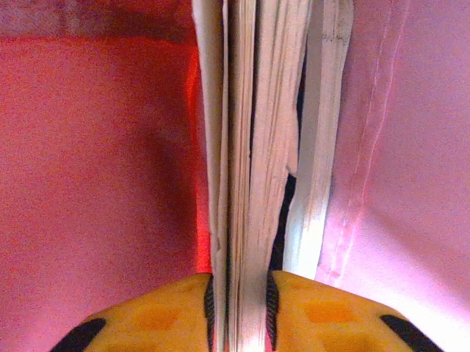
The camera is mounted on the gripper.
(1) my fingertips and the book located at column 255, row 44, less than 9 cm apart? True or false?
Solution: True
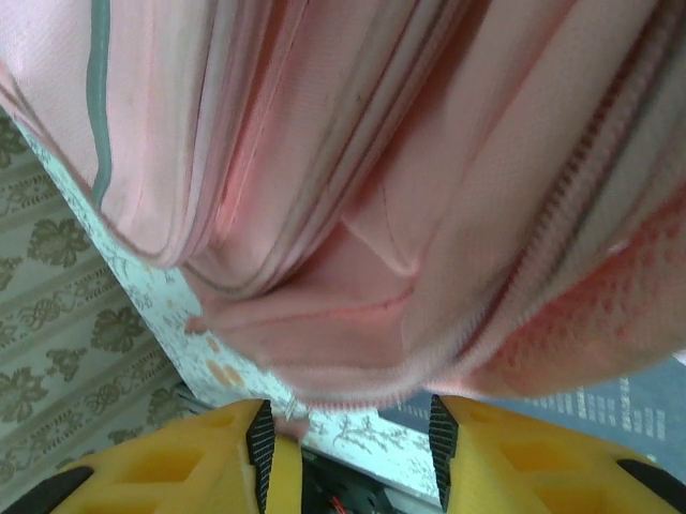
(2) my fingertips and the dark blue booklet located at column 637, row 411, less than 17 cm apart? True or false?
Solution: True
